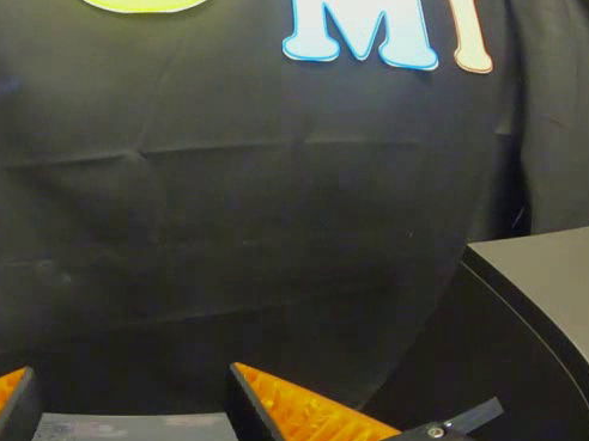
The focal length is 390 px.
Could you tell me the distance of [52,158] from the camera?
0.52 meters

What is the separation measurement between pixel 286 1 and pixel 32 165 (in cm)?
56.9

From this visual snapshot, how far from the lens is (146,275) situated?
683 millimetres

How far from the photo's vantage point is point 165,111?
0.60m

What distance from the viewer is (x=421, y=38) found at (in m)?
0.76

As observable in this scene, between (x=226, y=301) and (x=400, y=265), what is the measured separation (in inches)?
18.01

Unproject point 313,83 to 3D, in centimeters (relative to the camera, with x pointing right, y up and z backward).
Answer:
(5.2, 29.0, -70.5)

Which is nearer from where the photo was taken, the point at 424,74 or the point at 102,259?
the point at 102,259

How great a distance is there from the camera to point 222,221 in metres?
0.72

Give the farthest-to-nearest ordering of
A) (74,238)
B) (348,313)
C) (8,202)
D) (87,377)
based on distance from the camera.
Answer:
(348,313)
(87,377)
(74,238)
(8,202)

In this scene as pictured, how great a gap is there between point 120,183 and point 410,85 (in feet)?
2.10

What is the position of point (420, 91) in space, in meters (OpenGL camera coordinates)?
(0.306, 0.311, -0.804)

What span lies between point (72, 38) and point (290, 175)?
18.68 inches

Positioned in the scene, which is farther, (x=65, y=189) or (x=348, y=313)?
(x=348, y=313)

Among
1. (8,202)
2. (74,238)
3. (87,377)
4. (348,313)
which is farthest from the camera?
(348,313)

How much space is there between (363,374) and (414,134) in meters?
0.80

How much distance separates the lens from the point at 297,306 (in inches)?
34.68

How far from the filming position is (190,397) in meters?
0.87

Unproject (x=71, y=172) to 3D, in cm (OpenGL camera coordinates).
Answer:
(-34.9, 9.0, -54.4)

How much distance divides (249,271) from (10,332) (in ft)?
1.62

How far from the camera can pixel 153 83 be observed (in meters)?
0.57

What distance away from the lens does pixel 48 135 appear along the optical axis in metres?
0.50

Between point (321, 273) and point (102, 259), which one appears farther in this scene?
point (321, 273)
